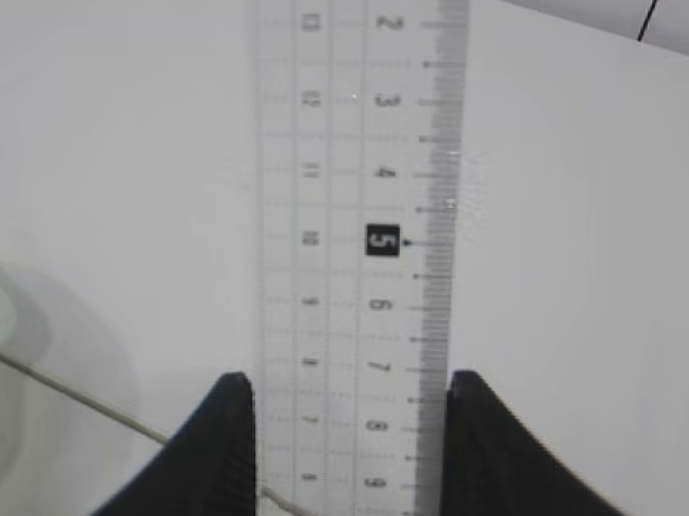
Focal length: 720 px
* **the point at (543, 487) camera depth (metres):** 0.08
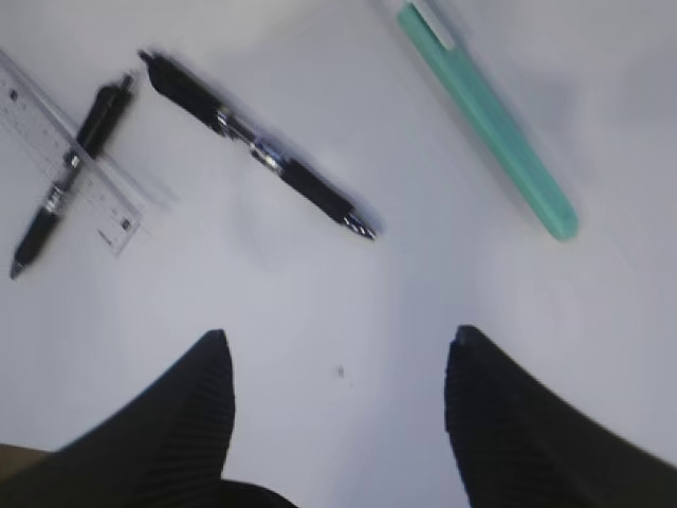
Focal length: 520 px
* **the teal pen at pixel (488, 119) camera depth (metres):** 0.22
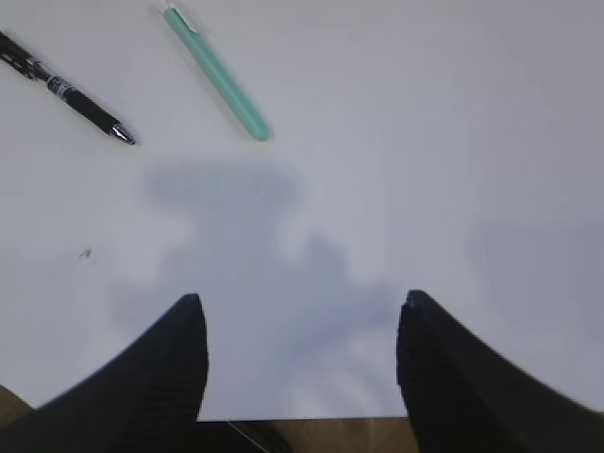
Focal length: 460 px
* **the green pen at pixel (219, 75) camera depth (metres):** 0.31
